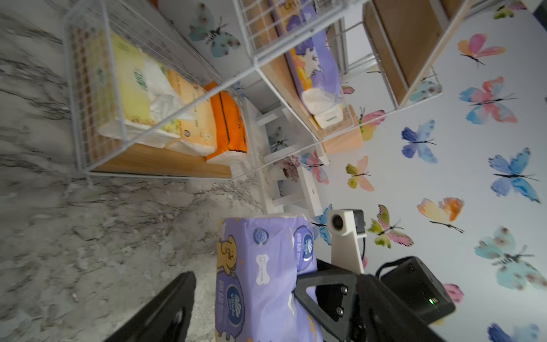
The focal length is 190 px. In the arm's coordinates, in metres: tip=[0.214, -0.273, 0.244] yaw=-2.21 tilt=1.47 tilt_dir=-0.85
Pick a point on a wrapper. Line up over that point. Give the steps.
Wrapper: at (258, 267)
Where the gripper would land: (29, 338)
Offset right in the picture: about 0.035 m
Offset up in the picture: about 0.030 m
Picture right, in the arm's axes = (cos(yaw), sin(yaw)) = (cos(-2.21), sin(-2.21)) = (-0.597, -0.803)
Picture up, in the arm's axes = (-sin(yaw), cos(yaw)) = (0.803, -0.597)
Move = offset right * picture right + offset up * picture up = 0.035 * (-0.597, -0.803) + 0.030 * (0.803, -0.597) = (0.003, -0.046) m
Target = tip + move = (0.214, -0.273) + (0.003, -0.046) = (0.217, -0.319) m
Distance to move = sqrt(0.003^2 + (-0.046)^2) = 0.046 m
Lined up before the move (within 0.02 m)? 0.046 >= 0.02, so no
